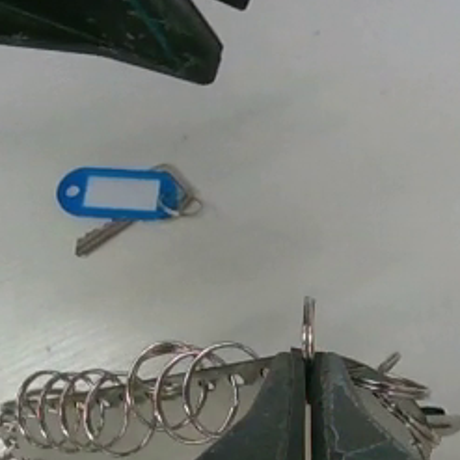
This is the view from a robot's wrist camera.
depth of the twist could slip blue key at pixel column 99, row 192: 29.4 centimeters
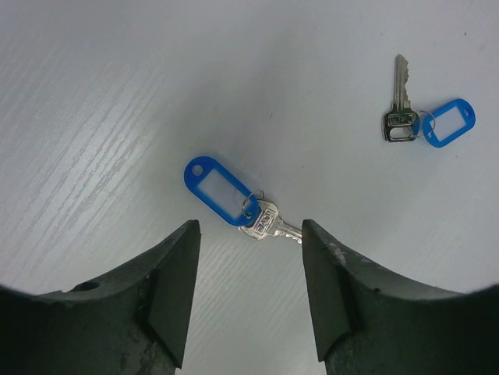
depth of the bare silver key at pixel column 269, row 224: 18.5 centimeters
